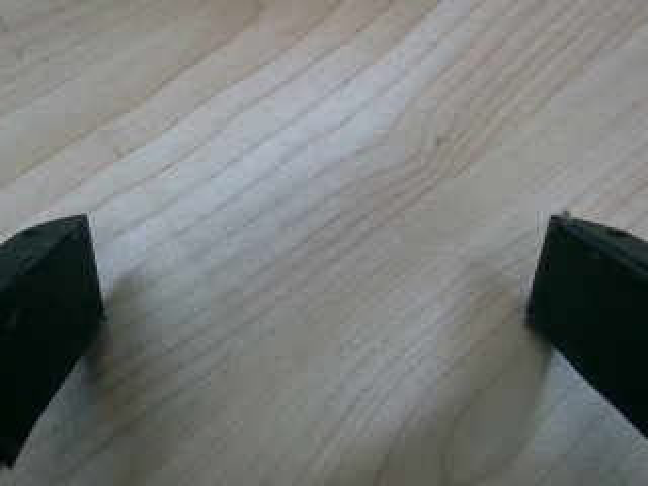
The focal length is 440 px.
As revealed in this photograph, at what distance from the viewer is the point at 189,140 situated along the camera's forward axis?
4.18 inches

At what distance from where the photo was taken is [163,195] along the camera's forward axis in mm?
100

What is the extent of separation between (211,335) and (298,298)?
20 millimetres

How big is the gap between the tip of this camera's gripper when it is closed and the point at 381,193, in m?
0.02

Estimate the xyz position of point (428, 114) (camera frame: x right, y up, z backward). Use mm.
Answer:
(27, 34, -117)

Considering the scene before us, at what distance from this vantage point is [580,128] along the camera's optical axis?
0.12 meters

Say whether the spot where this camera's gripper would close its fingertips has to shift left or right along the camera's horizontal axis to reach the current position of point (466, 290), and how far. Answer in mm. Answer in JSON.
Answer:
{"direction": "right", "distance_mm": 31}

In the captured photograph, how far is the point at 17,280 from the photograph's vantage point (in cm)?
5.7

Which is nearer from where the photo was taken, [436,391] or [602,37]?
[436,391]

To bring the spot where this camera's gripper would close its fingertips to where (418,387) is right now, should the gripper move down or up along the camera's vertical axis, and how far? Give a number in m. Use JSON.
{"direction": "down", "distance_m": 0.023}

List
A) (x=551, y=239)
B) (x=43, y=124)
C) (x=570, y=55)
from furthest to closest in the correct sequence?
(x=570, y=55)
(x=43, y=124)
(x=551, y=239)

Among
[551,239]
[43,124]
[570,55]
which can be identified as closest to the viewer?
[551,239]

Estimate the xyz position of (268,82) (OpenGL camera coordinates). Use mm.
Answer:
(-15, 43, -116)

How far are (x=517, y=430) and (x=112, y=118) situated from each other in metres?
0.12

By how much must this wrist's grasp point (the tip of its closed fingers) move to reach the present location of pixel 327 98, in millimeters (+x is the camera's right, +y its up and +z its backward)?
(1, 45, -3)

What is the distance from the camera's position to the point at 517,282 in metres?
0.10

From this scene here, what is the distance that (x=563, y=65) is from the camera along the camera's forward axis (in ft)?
0.42

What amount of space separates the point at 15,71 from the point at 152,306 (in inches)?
3.06

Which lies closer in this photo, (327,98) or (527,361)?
(527,361)

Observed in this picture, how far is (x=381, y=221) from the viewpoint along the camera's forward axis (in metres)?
0.10

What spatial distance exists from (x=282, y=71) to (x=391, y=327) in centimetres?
7.3

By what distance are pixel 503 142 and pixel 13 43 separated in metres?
0.14

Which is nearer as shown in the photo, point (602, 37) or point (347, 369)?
point (347, 369)

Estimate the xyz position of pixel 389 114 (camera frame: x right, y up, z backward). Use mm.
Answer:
(17, 33, -116)

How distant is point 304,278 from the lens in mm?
96

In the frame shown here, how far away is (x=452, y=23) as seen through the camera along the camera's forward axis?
131 millimetres
